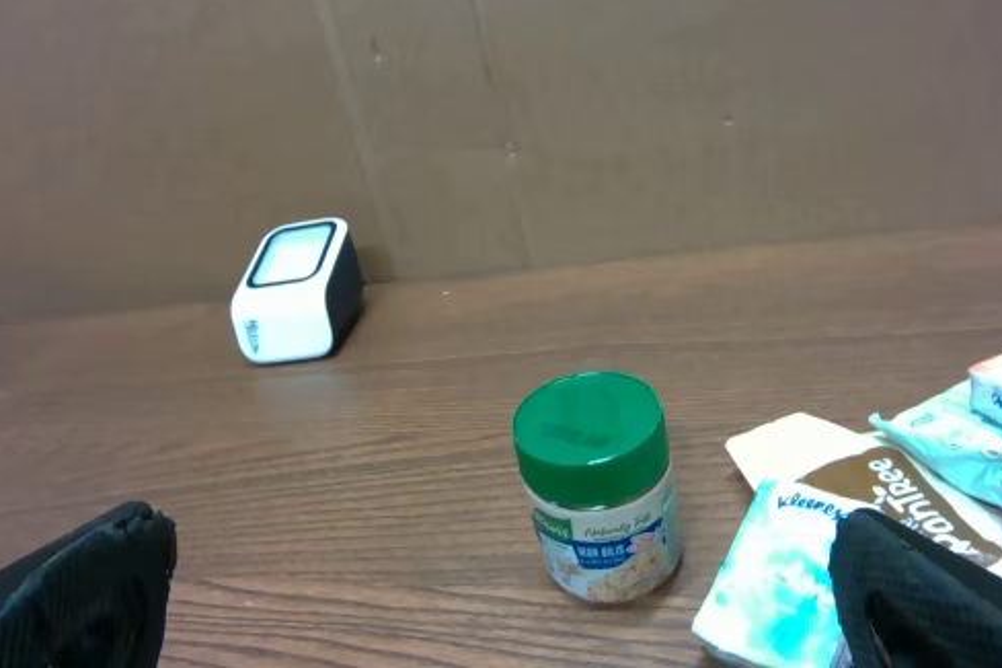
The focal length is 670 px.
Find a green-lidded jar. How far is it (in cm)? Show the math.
Pixel: (588, 422)
Endpoints: (580, 372), (615, 600)
Span in the image = √((615 − 580)² + (600 − 372)²) = 231 px
True span ≈ 9.9 cm
Depth = focal length × true span / span in the image = 670 × 9.9 / 231 = 28.7 cm
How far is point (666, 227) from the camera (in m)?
0.616
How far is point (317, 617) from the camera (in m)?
0.323
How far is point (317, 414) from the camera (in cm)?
49.5
